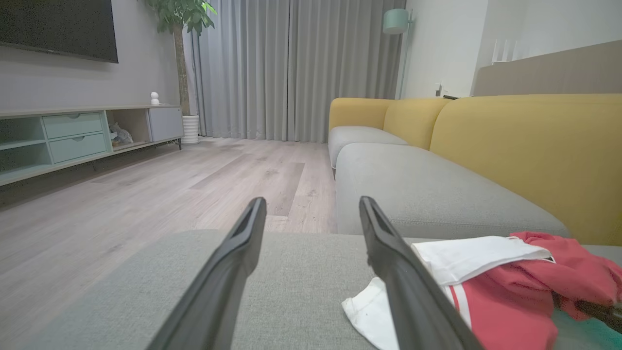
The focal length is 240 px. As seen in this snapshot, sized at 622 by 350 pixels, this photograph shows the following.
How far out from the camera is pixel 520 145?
0.832 metres

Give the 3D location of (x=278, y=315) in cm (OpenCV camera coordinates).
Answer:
(-3.4, 13.6, 24.7)

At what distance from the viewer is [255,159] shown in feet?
7.912

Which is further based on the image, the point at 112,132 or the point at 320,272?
the point at 112,132

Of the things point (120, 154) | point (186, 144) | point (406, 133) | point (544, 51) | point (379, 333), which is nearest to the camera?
point (379, 333)

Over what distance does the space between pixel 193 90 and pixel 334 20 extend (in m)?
2.200

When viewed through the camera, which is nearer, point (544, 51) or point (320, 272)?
point (320, 272)

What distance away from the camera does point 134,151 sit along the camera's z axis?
8.228ft

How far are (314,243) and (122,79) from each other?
2.777 metres

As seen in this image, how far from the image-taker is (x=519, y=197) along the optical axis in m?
0.729

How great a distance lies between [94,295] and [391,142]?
1.684 metres

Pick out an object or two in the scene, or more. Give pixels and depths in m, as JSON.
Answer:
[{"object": "yellow backrest", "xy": [525, 146], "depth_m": 0.807}, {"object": "low cabinet", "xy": [72, 135], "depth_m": 1.465}, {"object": "garment", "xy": [510, 302], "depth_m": 0.226}]

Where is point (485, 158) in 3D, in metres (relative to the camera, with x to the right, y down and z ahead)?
(0.749, -0.116, 1.006)

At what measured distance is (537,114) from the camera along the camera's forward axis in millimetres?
782

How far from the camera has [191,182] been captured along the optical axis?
1705 millimetres

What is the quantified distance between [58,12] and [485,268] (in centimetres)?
258.2

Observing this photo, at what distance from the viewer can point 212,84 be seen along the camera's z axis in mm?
3429

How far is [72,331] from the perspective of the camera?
0.747 feet
